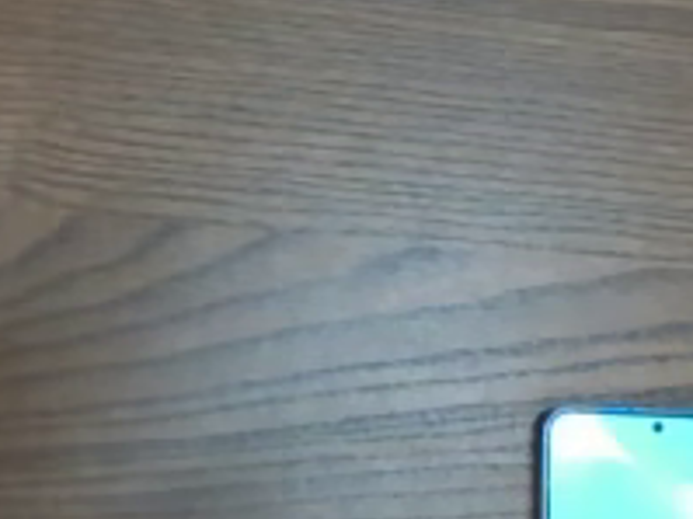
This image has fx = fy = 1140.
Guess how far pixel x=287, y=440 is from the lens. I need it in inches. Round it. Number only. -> 14
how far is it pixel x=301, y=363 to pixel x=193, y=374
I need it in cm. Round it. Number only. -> 3
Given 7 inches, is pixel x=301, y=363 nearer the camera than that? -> No
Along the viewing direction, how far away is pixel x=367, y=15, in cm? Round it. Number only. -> 39
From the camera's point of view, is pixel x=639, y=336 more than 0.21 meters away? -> Yes
